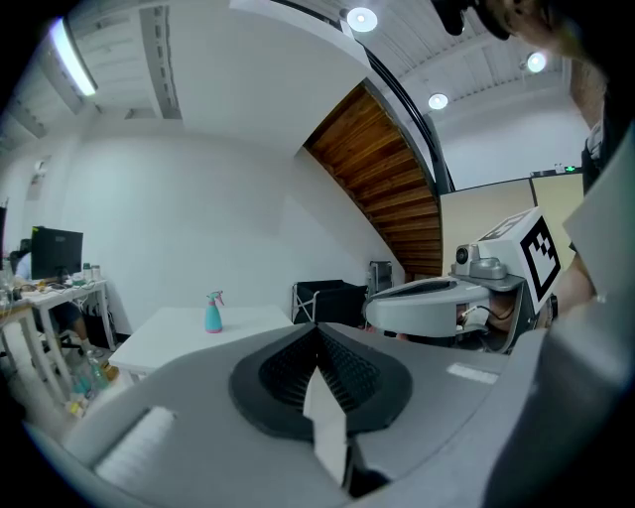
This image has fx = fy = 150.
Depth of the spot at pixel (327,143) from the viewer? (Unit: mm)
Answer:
1792 millimetres
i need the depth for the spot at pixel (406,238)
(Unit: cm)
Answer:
257.8 centimetres
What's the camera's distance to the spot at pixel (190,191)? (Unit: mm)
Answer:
1243 millimetres
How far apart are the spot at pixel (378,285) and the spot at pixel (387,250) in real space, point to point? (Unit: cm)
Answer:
89.8 centimetres
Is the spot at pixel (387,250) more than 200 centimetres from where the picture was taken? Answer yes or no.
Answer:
Yes
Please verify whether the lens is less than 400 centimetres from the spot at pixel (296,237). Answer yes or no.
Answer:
Yes
